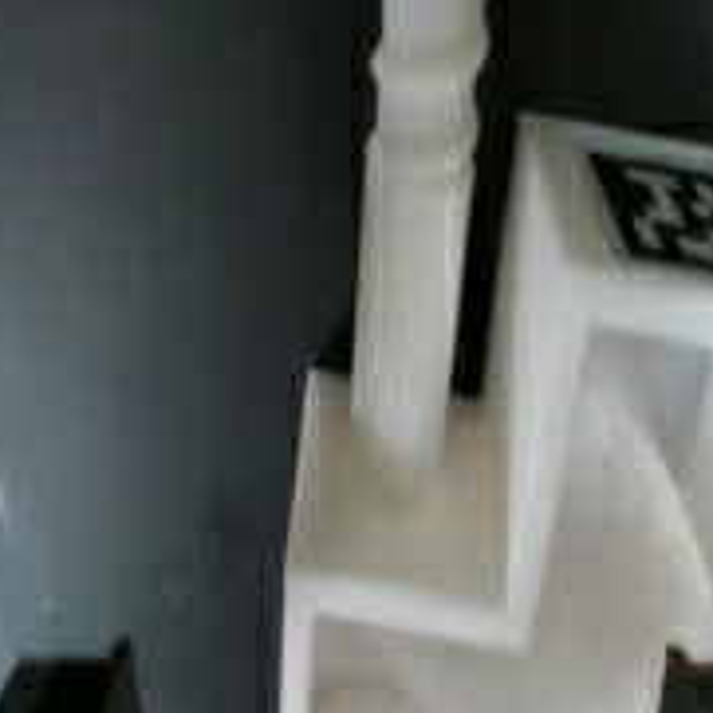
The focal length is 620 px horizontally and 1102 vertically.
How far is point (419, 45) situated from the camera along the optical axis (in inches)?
3.02

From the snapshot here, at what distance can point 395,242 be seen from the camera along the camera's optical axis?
85 millimetres

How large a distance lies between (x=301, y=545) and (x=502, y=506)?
3.1cm

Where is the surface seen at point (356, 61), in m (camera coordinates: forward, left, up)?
(0.097, 0.000, 0.026)

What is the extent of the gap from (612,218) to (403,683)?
72mm

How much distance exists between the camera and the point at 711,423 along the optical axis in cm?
10.5

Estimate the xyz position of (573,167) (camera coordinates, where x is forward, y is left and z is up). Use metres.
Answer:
(0.090, -0.031, 0.015)

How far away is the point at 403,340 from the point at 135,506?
0.212 feet

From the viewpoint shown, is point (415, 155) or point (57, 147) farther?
point (57, 147)

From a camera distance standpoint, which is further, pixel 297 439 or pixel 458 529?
pixel 297 439

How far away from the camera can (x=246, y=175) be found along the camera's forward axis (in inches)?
4.05

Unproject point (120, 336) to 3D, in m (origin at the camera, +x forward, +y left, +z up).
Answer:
(0.113, 0.043, 0.002)

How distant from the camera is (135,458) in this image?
12.1 centimetres

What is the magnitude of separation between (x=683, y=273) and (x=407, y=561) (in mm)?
42

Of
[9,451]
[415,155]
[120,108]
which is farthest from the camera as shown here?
[9,451]

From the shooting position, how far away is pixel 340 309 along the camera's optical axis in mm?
109

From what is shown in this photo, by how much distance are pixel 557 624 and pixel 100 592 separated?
9.4cm

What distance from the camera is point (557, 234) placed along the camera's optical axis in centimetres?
7.9

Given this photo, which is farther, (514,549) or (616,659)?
(616,659)

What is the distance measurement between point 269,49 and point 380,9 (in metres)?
0.017

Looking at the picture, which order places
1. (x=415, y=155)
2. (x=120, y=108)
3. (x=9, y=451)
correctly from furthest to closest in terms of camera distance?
(x=9, y=451), (x=120, y=108), (x=415, y=155)

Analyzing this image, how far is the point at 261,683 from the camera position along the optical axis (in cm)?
13.7

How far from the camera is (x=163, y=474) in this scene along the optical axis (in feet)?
0.398
